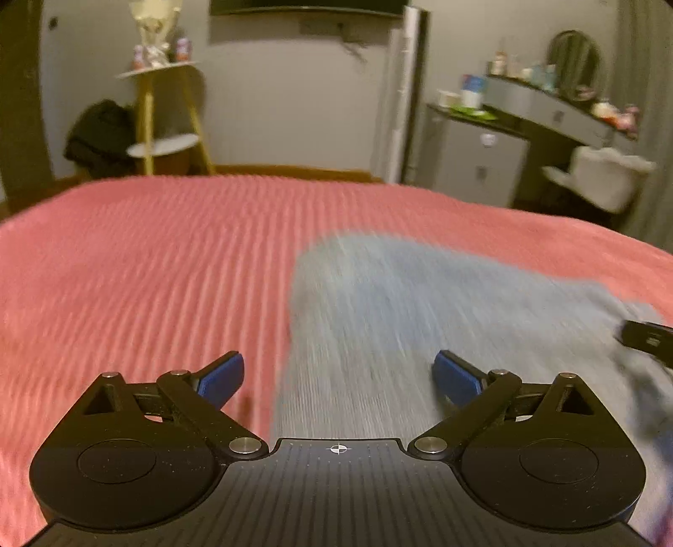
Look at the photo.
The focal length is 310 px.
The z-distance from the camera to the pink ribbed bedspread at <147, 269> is 26.6 centimetres.
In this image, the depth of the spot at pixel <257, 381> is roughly 19.4 centimetres.
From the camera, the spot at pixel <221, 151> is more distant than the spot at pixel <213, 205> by 125.3 centimetres.
